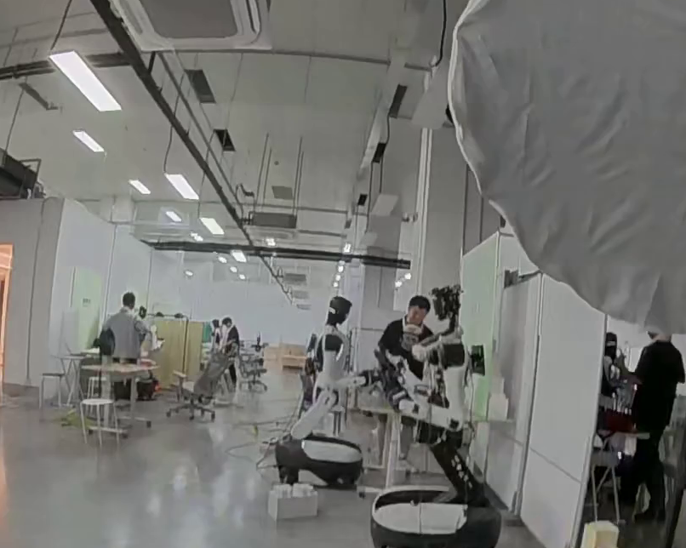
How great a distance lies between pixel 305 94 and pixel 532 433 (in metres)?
5.57

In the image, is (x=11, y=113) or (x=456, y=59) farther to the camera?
(x=11, y=113)

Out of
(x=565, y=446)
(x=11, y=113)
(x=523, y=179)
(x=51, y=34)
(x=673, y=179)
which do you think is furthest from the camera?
(x=11, y=113)

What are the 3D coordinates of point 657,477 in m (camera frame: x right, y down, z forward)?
(2.522, 1.512, 3.055)

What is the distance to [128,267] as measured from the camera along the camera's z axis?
7180 mm

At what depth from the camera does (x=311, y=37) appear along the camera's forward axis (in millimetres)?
5720

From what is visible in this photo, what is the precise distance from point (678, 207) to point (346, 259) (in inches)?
256.70

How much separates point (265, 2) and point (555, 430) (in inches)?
126.37

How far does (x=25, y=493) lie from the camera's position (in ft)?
8.97

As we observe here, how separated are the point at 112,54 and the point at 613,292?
4714mm

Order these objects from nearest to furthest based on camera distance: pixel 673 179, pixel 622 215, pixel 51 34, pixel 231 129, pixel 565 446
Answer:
pixel 673 179 → pixel 622 215 → pixel 565 446 → pixel 51 34 → pixel 231 129

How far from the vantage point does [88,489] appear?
118.13 inches

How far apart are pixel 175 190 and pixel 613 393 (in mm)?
6886

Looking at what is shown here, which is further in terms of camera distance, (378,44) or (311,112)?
(311,112)

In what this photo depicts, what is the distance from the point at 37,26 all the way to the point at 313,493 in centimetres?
529.6

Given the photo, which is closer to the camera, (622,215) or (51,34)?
(622,215)

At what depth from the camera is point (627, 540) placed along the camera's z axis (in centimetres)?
264.8

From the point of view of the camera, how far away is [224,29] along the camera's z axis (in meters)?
3.12

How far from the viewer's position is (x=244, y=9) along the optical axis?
2893 millimetres

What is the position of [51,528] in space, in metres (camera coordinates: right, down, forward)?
(-1.786, 1.419, 2.269)

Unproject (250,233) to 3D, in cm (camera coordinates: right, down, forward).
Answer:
(-143.6, -65.6, 752.2)

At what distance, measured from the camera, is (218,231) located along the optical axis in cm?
757.4

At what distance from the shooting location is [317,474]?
3.48 meters
